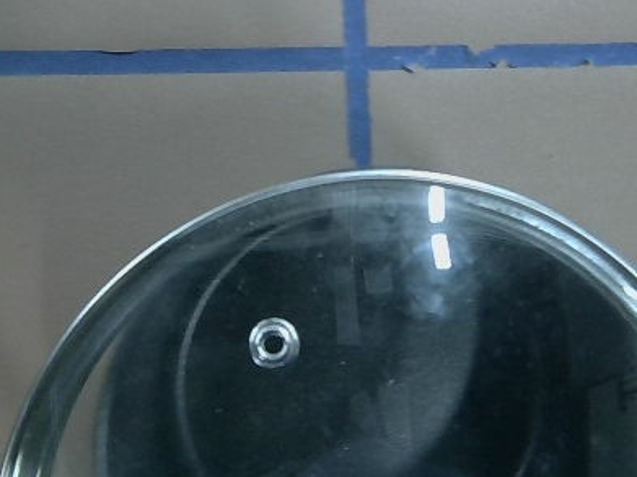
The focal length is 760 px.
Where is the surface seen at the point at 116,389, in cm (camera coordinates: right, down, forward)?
(-6.3, 4.8, 24.4)

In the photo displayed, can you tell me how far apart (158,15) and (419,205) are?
0.152 meters

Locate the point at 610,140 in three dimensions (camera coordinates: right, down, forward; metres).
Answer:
(0.128, -0.043, 0.325)

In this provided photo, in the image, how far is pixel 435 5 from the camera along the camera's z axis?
1.049 feet

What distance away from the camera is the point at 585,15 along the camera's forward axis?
323mm

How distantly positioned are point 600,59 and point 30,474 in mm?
271

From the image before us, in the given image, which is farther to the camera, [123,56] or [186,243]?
[123,56]

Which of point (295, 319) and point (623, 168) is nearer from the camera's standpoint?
point (295, 319)

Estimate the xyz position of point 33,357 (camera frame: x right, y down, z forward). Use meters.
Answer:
(-0.117, 0.049, 0.318)

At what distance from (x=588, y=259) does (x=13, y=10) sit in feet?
0.805

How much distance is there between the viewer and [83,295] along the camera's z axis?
31.9 cm

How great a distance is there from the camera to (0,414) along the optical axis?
319 millimetres

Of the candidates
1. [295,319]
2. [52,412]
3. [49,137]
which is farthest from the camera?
[49,137]

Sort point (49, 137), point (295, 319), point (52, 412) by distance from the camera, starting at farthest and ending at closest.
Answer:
point (49, 137) → point (295, 319) → point (52, 412)

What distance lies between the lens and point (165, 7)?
1.035 ft

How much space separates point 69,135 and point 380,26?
0.138 m

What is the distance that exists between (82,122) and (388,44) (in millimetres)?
132

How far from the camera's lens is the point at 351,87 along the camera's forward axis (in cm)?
32.0

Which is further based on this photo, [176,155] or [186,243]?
[176,155]

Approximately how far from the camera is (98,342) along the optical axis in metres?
0.224

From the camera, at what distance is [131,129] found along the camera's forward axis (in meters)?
0.317

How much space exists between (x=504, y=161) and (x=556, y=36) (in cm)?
5.9

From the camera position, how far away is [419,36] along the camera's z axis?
1.050 ft
